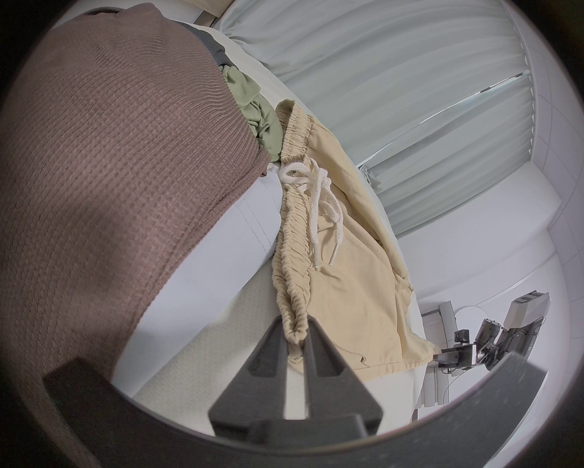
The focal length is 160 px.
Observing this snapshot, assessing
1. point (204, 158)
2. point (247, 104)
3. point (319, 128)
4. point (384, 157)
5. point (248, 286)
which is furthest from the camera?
point (384, 157)

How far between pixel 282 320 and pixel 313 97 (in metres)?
1.20

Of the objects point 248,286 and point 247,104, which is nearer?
point 248,286

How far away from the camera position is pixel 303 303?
0.08 meters

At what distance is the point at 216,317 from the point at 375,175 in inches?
60.70

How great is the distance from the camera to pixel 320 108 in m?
0.87

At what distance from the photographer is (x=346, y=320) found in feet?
0.43

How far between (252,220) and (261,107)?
0.14 m

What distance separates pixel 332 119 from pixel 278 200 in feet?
3.82

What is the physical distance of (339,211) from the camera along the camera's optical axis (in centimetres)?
14.8

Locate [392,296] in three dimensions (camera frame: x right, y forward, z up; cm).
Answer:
(16.2, 21.8, -10.1)

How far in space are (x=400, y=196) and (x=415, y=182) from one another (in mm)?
212

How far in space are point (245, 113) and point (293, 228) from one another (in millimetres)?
121

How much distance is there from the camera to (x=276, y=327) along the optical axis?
2.84 inches

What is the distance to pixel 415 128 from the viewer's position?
86.6 cm

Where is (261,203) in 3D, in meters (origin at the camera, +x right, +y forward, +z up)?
(-0.019, 0.095, 0.019)

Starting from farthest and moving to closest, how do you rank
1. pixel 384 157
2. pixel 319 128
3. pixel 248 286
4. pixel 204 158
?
pixel 384 157 > pixel 319 128 > pixel 248 286 > pixel 204 158

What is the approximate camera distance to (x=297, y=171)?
5.47 inches

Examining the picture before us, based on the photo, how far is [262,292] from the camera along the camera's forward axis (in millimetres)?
91

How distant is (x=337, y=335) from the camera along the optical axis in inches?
4.41

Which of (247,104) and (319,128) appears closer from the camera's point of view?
(247,104)

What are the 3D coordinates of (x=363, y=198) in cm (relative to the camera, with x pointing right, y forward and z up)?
(9.3, 19.2, 4.7)

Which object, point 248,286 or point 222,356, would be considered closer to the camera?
point 222,356
